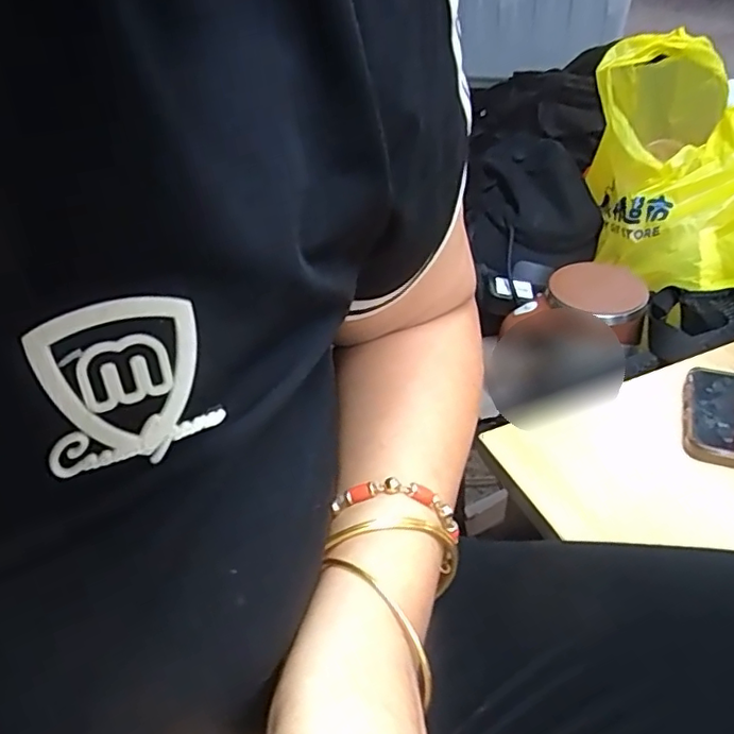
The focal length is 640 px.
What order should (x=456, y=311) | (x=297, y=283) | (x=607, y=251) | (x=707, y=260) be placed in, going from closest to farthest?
(x=297, y=283)
(x=456, y=311)
(x=707, y=260)
(x=607, y=251)

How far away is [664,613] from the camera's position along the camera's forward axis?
8.10 inches

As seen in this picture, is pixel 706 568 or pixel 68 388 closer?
pixel 68 388

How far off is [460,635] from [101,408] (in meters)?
0.155

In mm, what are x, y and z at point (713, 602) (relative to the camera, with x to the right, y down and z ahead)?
(113, 77, 199)

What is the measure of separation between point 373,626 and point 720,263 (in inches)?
21.53

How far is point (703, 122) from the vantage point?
27.47 inches

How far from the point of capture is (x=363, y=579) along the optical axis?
0.205m

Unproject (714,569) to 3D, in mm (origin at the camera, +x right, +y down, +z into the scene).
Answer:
(118, 69, 208)

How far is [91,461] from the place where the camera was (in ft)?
0.468

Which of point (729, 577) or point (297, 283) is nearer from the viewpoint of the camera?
point (297, 283)

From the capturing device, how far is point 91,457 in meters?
0.143

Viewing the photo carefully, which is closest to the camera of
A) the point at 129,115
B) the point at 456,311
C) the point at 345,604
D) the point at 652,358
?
the point at 129,115

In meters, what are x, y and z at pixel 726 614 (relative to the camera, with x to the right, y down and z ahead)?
(0.114, 0.078, 0.193)

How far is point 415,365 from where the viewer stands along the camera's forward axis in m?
0.279

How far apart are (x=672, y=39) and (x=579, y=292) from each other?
0.351 metres

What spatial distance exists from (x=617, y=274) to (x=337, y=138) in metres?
0.474

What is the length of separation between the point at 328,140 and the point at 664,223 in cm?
54.7

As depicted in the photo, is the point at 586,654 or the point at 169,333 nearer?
the point at 169,333

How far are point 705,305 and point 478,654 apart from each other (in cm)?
46.9

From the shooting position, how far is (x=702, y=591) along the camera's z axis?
20.5 centimetres

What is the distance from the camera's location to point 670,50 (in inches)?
27.48

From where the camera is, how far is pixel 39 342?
0.135 metres
